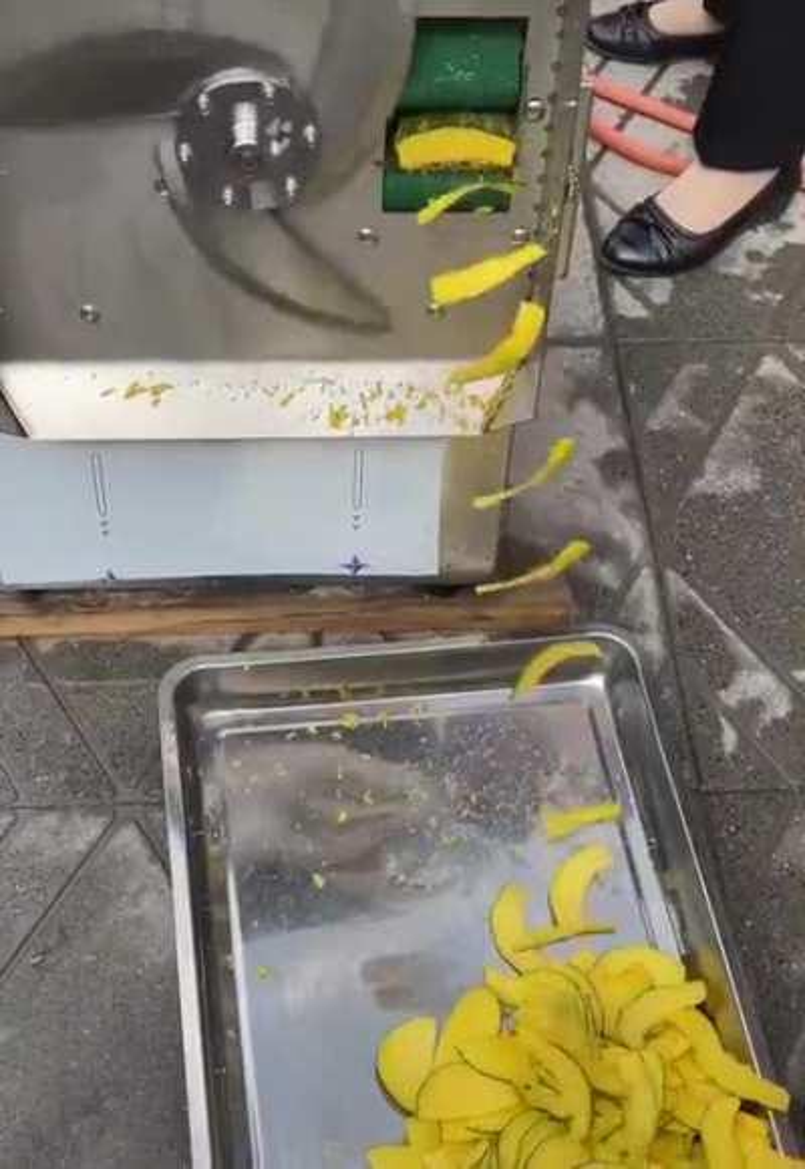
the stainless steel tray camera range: 191 centimeters
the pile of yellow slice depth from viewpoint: 173 centimeters
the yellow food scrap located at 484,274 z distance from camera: 171 centimeters
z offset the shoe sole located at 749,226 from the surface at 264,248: 74 centimeters
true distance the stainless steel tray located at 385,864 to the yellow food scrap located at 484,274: 49 centimeters
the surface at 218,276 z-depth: 173 centimeters
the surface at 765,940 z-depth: 192 centimeters
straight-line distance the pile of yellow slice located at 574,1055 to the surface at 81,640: 59 centimeters
